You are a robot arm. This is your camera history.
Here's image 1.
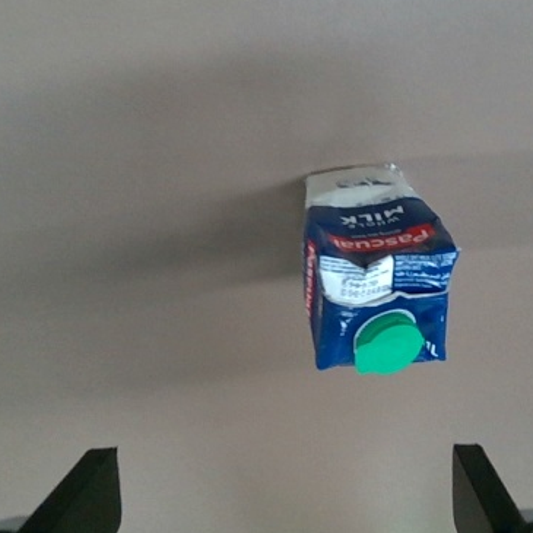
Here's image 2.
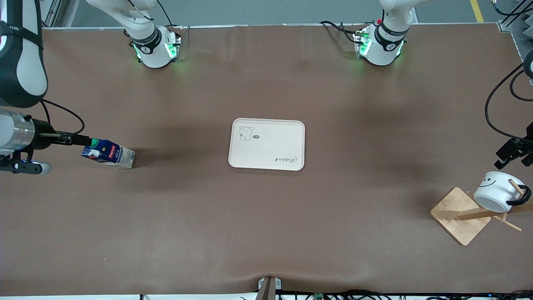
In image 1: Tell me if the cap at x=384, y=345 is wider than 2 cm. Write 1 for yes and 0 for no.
1
